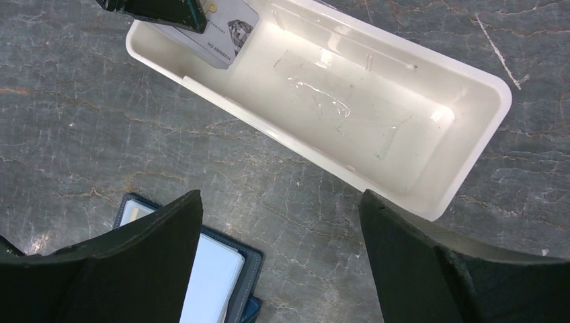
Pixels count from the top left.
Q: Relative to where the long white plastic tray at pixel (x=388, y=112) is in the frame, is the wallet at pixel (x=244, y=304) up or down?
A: down
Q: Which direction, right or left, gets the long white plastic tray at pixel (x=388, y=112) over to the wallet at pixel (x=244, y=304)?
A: left
